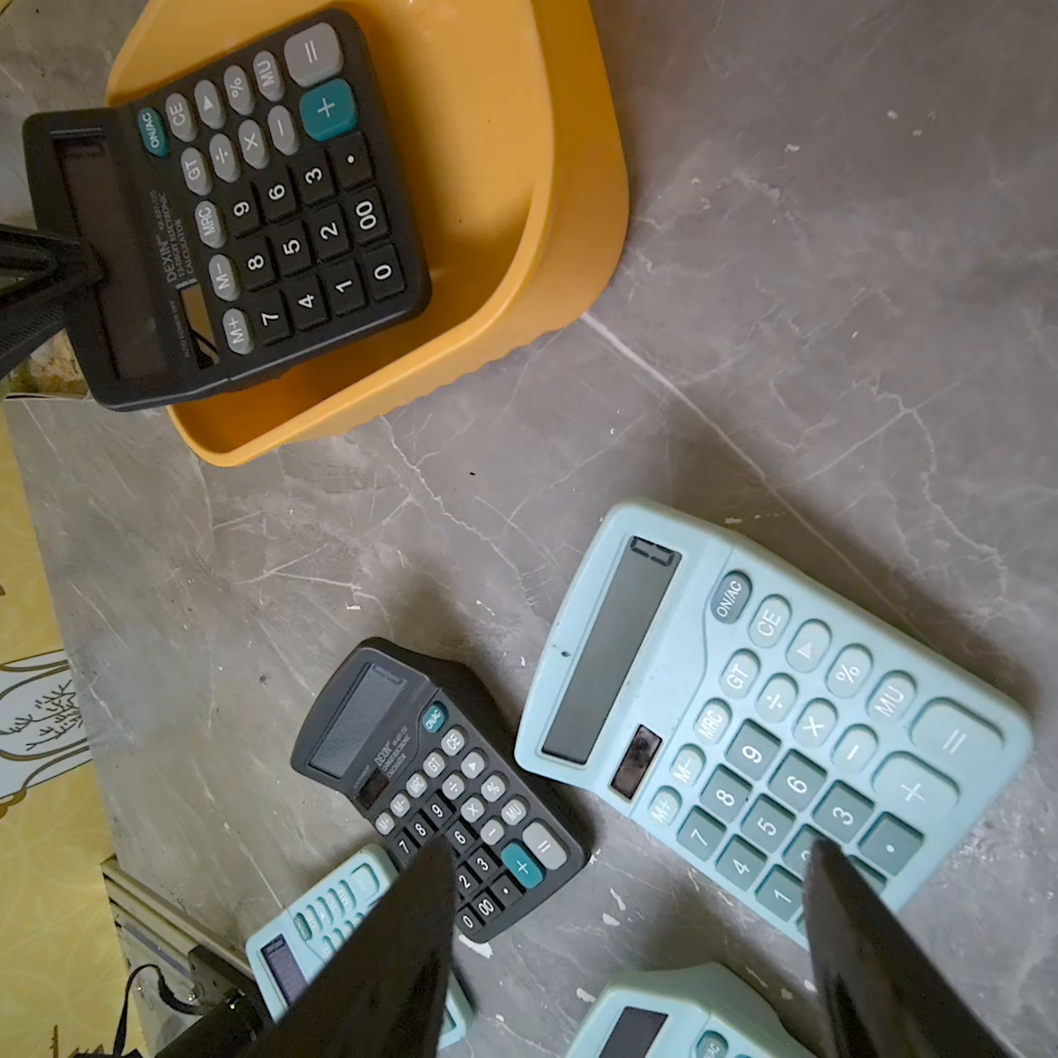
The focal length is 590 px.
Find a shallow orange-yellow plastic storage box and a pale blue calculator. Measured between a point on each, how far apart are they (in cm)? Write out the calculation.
Shallow orange-yellow plastic storage box: at (493, 78), depth: about 23.9 cm
Pale blue calculator: at (728, 699), depth: about 21.2 cm
Difference across the image: about 24.3 cm
Depth difference = 23.9 - 21.2 = 2.7 cm
Distance = sqrt(difference across the image^2 + depth difference^2) = sqrt(24.3^2 + 2.7^2) = 24.4 cm
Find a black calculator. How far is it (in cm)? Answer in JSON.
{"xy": [228, 189], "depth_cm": 24.4}
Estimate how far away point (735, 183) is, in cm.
20.4
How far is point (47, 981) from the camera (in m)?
0.646
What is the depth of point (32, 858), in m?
0.635
